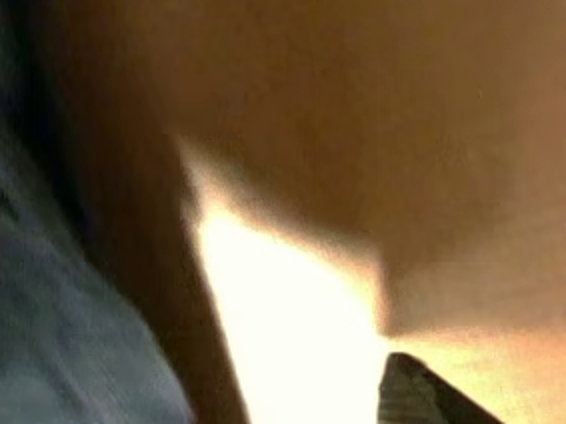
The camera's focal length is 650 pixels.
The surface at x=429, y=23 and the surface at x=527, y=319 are 0.050 metres apart.
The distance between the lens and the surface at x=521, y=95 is 0.097 metres.
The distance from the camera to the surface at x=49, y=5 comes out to 0.091 metres.
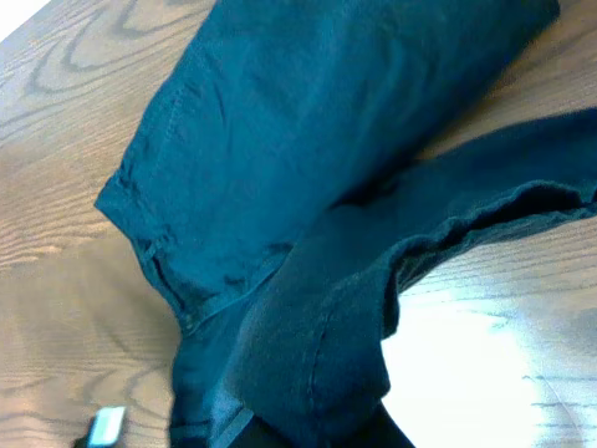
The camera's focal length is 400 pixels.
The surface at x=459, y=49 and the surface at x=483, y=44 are 0.018 metres apart.
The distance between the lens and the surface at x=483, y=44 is 0.309 metres.
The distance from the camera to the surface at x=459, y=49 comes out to 0.315 metres.
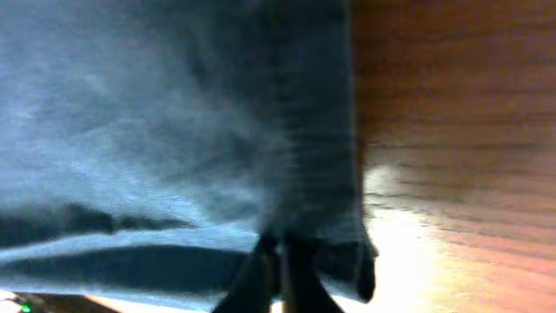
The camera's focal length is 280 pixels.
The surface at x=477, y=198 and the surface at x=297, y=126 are 0.042 metres apart.
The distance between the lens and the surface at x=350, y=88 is 0.056 metres.
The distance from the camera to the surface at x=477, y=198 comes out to 0.060 metres.
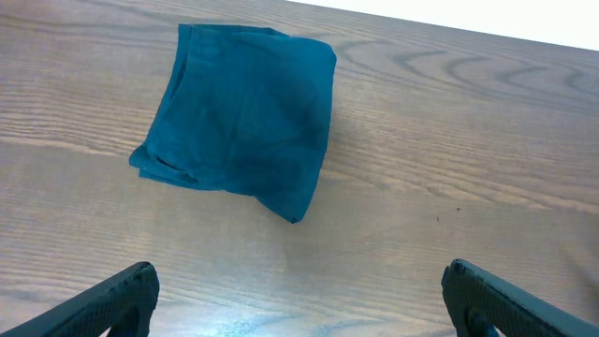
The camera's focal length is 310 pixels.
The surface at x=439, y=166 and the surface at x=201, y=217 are 0.369 metres apart.
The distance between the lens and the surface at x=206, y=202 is 0.424 metres.
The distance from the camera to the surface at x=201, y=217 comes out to 0.417 metres.
